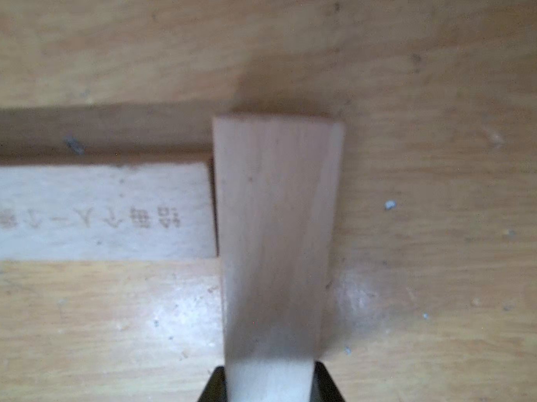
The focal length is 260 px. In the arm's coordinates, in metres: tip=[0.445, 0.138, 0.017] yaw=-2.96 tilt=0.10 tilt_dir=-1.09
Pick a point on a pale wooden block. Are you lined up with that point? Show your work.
Pale wooden block: at (125, 207)
Where the gripper would land: (261, 379)
Gap right in the image ~ -0.035 m
Gap up in the image ~ 0.063 m
Image right, in the arm's axes = (cos(yaw), sin(yaw)) = (cos(-2.96), sin(-2.96)) = (-0.984, -0.181)
Image up, in the arm's axes = (-sin(yaw), cos(yaw)) = (0.181, -0.984)
Move = gap right * image right + gap up * image up = -0.035 * (-0.984, -0.181) + 0.063 * (0.181, -0.984) = (0.046, -0.056) m
Target = tip + move = (0.445, 0.138) + (0.046, -0.056) = (0.491, 0.082) m
Distance to move = sqrt(0.046**2 + (-0.056)**2) = 0.072 m
Lined up (within 0.02 m)? 0.072 >= 0.02, so no
